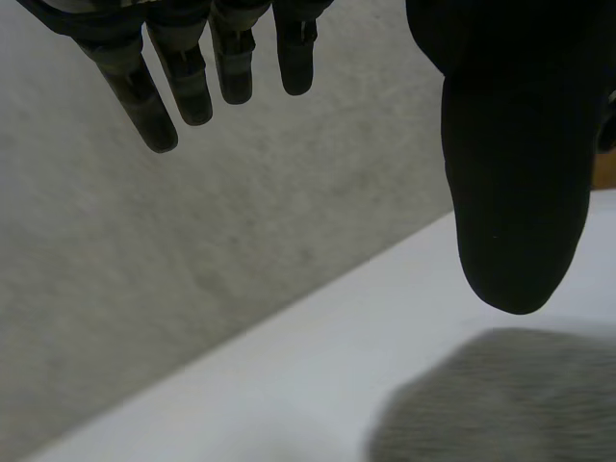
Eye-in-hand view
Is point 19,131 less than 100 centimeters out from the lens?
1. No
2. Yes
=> 2. Yes
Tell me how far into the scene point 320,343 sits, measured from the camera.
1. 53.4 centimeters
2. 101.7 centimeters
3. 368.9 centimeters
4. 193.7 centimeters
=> 1. 53.4 centimeters
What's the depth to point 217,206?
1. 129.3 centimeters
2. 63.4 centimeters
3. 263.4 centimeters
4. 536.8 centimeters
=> 2. 63.4 centimeters
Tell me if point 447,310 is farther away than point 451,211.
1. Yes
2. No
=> 2. No
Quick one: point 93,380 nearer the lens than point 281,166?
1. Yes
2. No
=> 1. Yes
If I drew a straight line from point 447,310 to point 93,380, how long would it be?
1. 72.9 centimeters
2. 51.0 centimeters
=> 2. 51.0 centimeters
